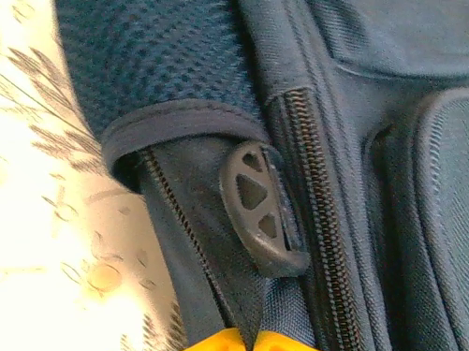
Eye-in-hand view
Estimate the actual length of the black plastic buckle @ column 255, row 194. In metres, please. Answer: Looks like 0.033 m.
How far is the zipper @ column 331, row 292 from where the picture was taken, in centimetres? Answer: 9.9 cm, roughly.
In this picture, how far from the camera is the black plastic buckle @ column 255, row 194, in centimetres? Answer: Looks like 8.8 cm.
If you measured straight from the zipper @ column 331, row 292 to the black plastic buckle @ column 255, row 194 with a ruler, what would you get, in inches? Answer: I'd say 1.4 in.
